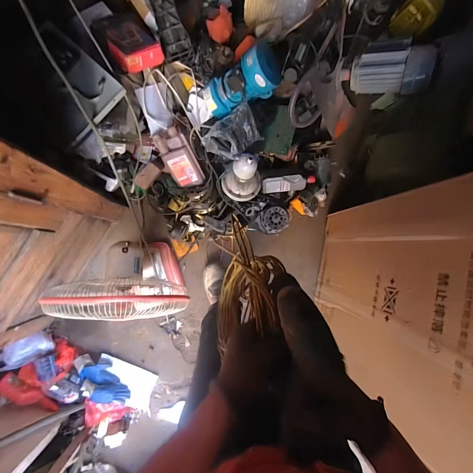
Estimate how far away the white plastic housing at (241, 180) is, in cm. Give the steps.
Opposite edges: (242, 154), (242, 201)
Real span ≈ 19.4 cm
Span in the image = 201 - 154 = 47 px
Focal length ≈ 270 px
Distance = focal length * real span / span in the image = 270 * 19.4 / 47 = 111.4 cm
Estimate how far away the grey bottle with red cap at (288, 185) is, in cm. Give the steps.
Opposite edges: (261, 187), (315, 181)
Real span ≈ 23.4 cm
Span in the image = sqrt((315 - 261)^2 + (187 - 181)^2) = 54 px
Distance = focal length * real span / span in the image = 270 * 23.4 / 54 = 117.0 cm
